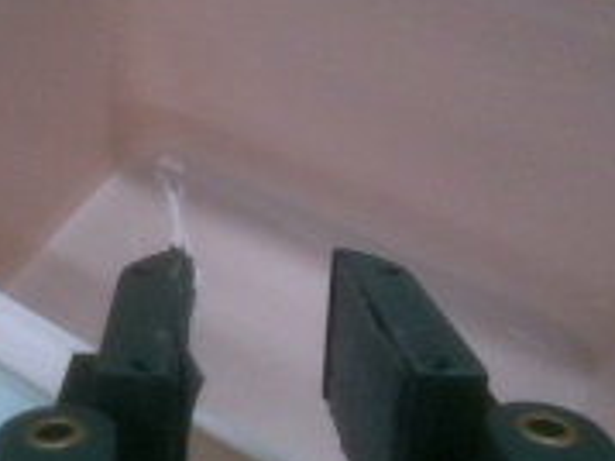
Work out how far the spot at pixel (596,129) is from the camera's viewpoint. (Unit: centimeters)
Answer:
23.4 centimeters.
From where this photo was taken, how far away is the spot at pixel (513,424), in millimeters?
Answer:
72 millimeters.
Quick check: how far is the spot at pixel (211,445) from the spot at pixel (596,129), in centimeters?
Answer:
16.2 centimeters.
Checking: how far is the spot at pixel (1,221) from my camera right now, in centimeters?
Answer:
26.0 centimeters.
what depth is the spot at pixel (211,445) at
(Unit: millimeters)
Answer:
125 millimeters.
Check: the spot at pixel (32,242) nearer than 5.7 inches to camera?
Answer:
No.
